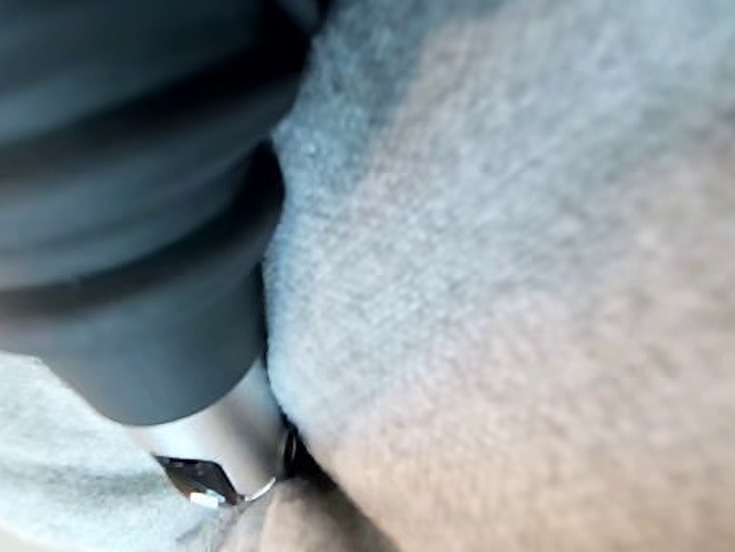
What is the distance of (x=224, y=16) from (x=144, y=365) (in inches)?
1.95

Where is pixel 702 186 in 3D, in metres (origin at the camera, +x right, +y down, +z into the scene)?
(0.030, -0.008, 0.047)

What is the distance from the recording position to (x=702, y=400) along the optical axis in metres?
0.050

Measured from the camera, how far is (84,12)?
3.6 cm

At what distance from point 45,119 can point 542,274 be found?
0.163 feet

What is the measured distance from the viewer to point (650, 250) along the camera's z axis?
4.8cm

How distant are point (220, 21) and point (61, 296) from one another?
0.116 ft

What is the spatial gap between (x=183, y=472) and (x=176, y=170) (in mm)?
59

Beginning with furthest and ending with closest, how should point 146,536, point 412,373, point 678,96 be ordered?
point 146,536 → point 412,373 → point 678,96

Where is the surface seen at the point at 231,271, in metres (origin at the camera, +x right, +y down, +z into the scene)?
(-0.019, -0.001, 0.067)

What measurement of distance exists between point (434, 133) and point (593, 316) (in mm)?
26

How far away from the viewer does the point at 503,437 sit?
2.39 inches

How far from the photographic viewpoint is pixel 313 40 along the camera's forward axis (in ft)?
0.203

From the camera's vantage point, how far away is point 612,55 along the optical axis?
0.045m

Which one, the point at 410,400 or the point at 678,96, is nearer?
the point at 678,96

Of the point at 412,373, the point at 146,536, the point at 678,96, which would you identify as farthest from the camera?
the point at 146,536

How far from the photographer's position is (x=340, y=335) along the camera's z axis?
2.90 inches

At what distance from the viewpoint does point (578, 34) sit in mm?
45

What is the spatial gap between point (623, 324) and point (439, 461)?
3.1 cm

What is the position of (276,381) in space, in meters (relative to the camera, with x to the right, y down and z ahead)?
(-0.015, 0.018, 0.080)

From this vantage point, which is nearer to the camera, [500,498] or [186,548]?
[500,498]

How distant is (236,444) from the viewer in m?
0.082

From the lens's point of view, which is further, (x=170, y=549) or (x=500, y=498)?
(x=170, y=549)
